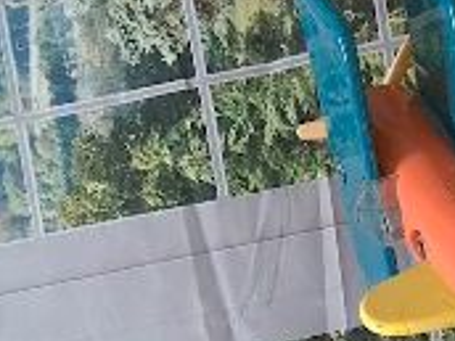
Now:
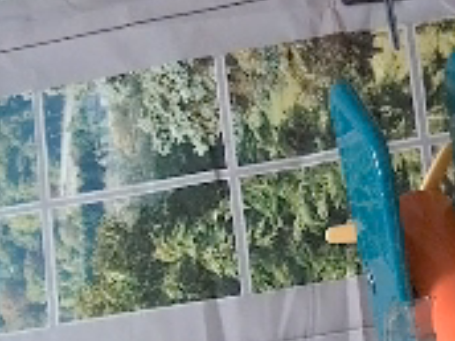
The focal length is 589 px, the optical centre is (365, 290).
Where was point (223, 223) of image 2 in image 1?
[196, 131]
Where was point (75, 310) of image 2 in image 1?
[59, 221]
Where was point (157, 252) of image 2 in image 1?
[134, 161]
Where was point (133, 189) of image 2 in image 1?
[105, 100]
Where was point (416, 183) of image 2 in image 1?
[379, 81]
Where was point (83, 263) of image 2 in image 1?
[62, 175]
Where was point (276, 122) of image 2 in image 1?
[242, 29]
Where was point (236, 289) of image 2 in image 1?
[213, 194]
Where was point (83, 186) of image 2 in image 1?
[55, 99]
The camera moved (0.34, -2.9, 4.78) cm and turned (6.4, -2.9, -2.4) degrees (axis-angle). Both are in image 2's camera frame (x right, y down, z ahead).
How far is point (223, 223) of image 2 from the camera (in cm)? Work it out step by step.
Match in image 1: (196, 131)
Lens distortion: small, but non-square pixels can throw off triangulation
Estimated depth ≈ 59.9 cm
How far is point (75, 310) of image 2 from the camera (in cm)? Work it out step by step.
Match in image 1: (59, 221)
Lens distortion: small, but non-square pixels can throw off triangulation
Estimated depth ≈ 59.6 cm
